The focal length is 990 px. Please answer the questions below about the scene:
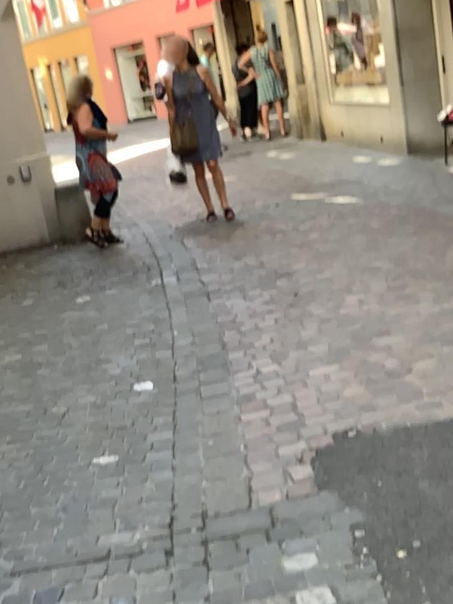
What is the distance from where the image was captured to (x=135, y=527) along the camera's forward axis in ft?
10.1

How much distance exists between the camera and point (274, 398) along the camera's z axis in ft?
13.3

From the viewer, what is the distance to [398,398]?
12.4ft

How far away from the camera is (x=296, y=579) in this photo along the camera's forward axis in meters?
2.62

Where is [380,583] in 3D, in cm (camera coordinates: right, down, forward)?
(39, 72, 252)

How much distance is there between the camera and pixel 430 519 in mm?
2804

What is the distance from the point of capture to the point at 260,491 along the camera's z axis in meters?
3.22

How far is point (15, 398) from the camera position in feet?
15.1

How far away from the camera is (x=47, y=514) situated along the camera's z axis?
328 centimetres

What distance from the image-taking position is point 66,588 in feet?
9.04
